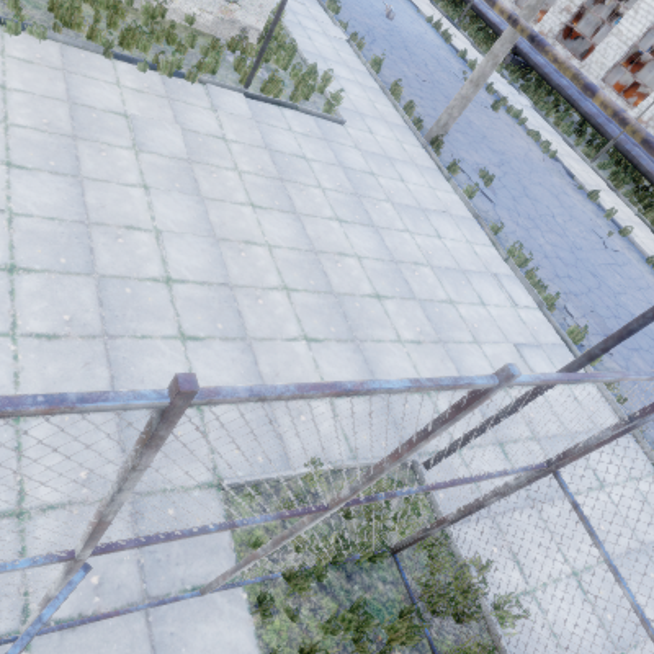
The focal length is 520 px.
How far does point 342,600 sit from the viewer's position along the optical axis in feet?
18.8

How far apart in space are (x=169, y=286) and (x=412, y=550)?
15.4ft

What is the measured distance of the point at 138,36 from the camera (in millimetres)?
10767

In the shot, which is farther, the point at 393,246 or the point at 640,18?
the point at 640,18

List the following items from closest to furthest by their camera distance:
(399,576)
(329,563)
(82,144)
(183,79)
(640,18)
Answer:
1. (329,563)
2. (399,576)
3. (82,144)
4. (183,79)
5. (640,18)

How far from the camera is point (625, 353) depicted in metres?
13.5

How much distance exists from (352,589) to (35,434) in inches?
149

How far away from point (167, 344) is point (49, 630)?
3.35 metres

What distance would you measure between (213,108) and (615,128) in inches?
871

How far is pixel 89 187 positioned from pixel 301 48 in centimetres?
1091

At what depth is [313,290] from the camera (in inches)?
347

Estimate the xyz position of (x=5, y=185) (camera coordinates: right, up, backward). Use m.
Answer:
(-4.43, 1.95, -6.72)

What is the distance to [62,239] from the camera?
6.70 metres

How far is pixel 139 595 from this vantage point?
15.4ft

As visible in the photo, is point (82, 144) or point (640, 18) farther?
point (640, 18)

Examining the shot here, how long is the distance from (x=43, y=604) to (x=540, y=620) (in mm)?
6211

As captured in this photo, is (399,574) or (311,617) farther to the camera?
(399,574)

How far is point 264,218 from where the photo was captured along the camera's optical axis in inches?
369

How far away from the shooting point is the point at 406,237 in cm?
1164

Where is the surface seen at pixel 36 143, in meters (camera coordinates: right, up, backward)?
(-4.47, 2.83, -7.55)

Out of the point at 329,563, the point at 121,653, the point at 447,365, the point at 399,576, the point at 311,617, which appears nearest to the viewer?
the point at 121,653

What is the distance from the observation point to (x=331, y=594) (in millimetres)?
5708

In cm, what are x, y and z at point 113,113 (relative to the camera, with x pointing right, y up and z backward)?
(-387, 385, -901)
